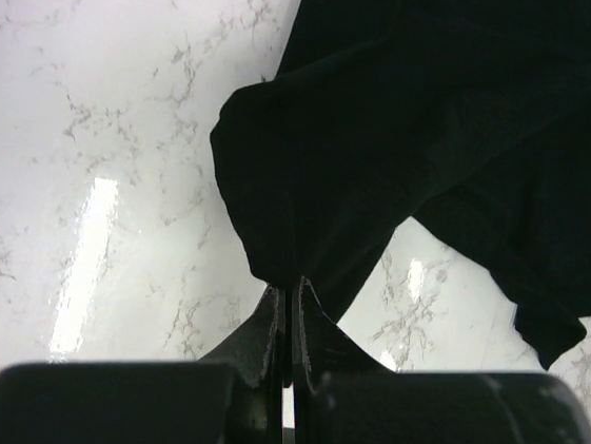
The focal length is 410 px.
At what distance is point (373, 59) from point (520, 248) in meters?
0.246

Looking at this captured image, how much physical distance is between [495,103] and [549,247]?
17.0 centimetres

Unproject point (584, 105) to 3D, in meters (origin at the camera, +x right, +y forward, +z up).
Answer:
(0.302, 0.432, 0.121)

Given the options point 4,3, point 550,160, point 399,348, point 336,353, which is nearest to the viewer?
point 336,353

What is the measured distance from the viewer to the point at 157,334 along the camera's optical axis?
12.74 inches

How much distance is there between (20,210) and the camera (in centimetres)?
29.0

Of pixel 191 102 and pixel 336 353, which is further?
pixel 191 102

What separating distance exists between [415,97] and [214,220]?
21.2 centimetres

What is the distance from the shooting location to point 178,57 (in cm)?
31.9

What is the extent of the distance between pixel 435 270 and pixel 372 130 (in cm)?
15.1

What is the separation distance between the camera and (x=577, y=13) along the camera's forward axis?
0.438 meters

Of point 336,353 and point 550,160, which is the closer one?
point 336,353

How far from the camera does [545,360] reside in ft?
1.449

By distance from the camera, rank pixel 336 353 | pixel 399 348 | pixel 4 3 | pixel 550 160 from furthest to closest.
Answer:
pixel 550 160
pixel 399 348
pixel 4 3
pixel 336 353

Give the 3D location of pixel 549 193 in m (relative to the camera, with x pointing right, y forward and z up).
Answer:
(0.268, 0.433, 0.030)

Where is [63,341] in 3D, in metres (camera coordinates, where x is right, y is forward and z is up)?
(-0.173, 0.303, -0.089)

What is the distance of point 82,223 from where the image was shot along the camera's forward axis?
30.3cm

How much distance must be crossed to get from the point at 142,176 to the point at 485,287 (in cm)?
34.6

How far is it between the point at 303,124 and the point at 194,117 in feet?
0.287

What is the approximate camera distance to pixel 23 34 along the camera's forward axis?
287mm

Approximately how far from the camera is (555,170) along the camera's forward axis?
43.4cm

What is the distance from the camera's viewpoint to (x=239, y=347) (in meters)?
0.084

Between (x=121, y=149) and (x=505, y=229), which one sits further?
(x=505, y=229)
